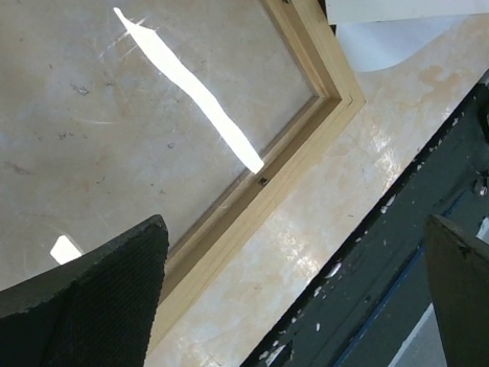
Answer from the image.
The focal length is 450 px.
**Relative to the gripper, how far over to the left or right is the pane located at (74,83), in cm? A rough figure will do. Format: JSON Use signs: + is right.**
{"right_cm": -9}

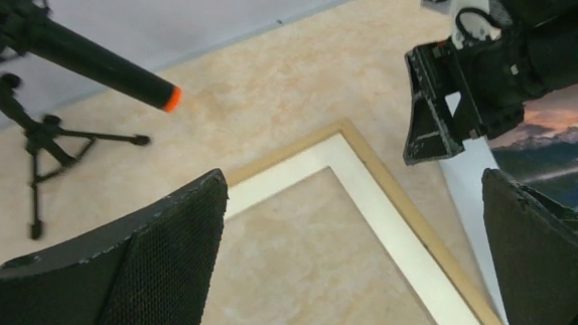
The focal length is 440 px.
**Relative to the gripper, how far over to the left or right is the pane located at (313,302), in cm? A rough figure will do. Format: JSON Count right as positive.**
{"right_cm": -4}

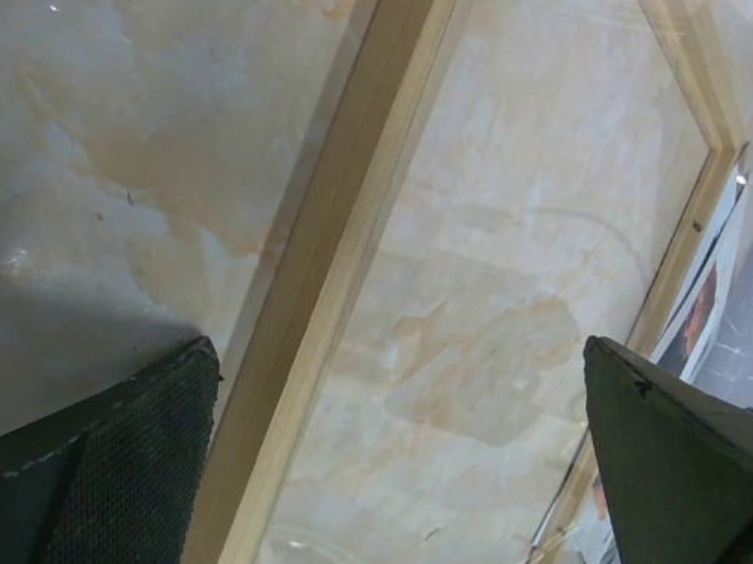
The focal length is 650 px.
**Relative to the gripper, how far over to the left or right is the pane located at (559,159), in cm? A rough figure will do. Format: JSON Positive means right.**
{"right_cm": 7}

